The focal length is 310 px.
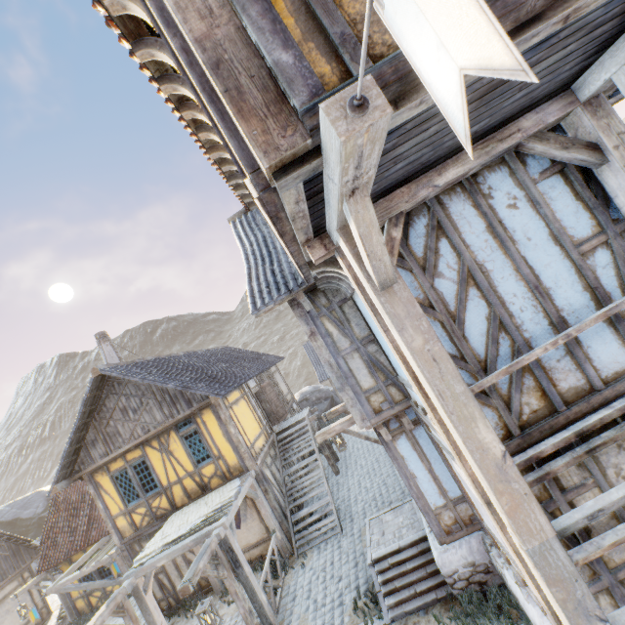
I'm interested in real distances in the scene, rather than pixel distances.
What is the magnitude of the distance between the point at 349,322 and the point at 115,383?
32.6 ft

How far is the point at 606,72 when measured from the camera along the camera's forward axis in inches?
107

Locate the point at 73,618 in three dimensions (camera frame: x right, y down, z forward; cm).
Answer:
(-1109, 1422, 1452)

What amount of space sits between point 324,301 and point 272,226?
12.7 feet

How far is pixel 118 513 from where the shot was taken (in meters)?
11.6

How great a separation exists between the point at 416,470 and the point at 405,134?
6.51m

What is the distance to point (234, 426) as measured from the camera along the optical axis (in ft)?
38.2

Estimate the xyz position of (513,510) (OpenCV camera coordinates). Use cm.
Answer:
(151, 149, 236)

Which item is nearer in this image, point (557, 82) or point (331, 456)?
point (557, 82)

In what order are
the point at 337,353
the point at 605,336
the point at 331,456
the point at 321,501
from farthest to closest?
the point at 331,456 > the point at 321,501 > the point at 337,353 > the point at 605,336

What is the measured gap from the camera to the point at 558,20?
5.72 feet

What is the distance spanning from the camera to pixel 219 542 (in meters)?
8.25

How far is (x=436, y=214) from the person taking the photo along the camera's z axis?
3.43 meters

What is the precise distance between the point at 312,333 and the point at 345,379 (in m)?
1.12

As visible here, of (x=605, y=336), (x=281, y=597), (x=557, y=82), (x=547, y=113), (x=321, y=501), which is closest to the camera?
(x=557, y=82)

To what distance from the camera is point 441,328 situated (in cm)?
341

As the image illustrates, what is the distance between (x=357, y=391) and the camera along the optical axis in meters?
6.11

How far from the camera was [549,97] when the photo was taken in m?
3.07

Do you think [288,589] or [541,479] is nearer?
[541,479]

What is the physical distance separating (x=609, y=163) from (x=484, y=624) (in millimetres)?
7367

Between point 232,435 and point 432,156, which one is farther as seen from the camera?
point 232,435

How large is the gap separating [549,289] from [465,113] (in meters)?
3.35

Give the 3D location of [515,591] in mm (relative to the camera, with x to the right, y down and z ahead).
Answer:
(3295, 4534, 5082)
